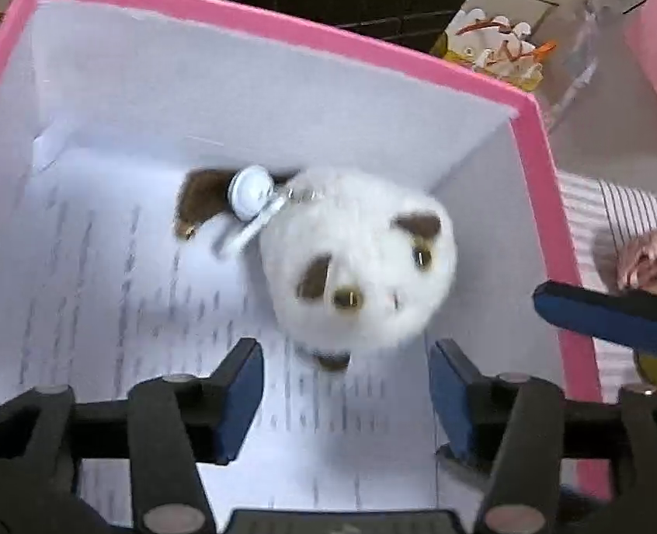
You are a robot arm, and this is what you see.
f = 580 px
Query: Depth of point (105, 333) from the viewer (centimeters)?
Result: 23.0 centimeters
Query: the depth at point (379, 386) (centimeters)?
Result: 26.7 centimeters
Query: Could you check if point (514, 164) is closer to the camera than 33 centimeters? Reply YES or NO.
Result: YES
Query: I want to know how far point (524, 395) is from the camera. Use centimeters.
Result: 9.8 centimeters
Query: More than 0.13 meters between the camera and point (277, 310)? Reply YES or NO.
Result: YES
